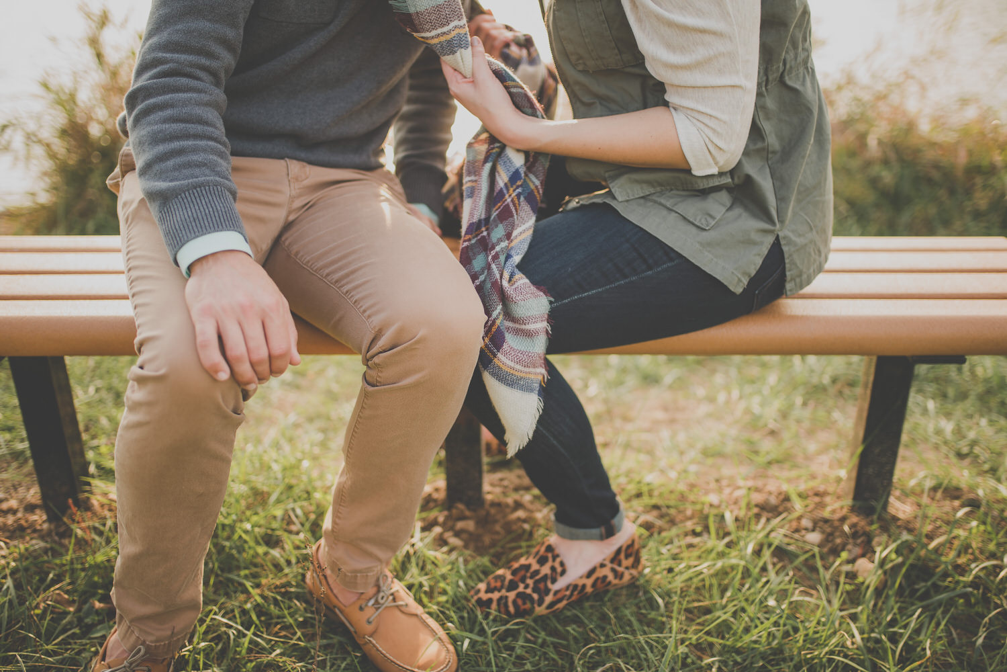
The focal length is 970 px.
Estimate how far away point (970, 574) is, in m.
1.43
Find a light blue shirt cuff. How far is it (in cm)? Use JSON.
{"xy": [211, 247], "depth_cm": 107.7}
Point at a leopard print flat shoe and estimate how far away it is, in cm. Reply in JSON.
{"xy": [545, 572], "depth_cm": 137.3}
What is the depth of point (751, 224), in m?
1.26
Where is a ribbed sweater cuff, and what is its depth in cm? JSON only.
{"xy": [197, 217], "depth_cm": 107.9}
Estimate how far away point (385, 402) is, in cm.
114.8
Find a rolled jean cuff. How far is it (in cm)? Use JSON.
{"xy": [591, 531], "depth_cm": 137.5}
